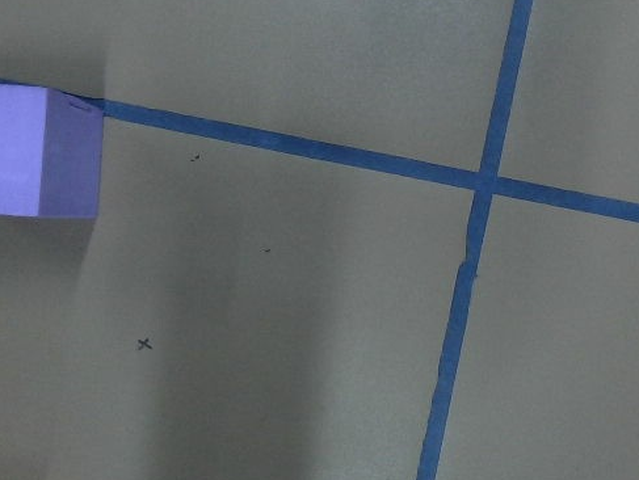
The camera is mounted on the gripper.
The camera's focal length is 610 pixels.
**What depth does the camera see the spot at (537, 150) at? (in m) Return JSON.**
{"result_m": 0.324}

**Between the spot at (630, 268) and the spot at (123, 13), how far is it? (in m) Return JSON.**
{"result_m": 0.311}

**Tell me how far into the scene the spot at (630, 268) sits, measured from the camera. (in m) Return JSON.**
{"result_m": 0.322}

**Please tell me the depth of the spot at (88, 408) as seen from the camera. (in m) Return JSON.**
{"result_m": 0.346}

